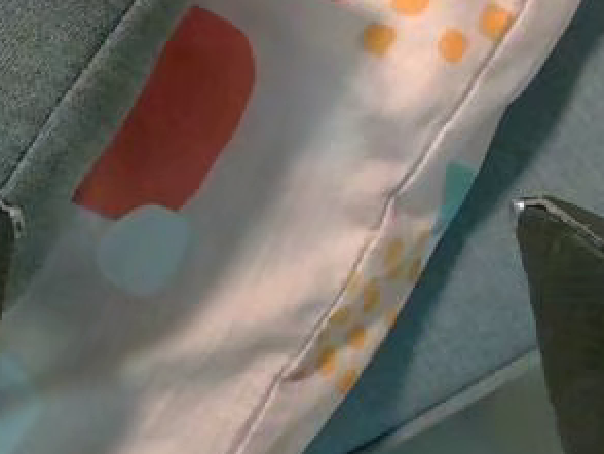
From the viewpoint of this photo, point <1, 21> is 13.2 cm away.
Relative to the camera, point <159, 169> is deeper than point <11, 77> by 8.5 cm.
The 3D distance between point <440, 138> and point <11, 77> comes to 12.9 cm.
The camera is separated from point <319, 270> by 22.9 cm.
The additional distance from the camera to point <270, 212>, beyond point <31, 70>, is 9.0 cm.
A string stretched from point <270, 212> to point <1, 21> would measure 10.7 cm.
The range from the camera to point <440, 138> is 23.1 cm.
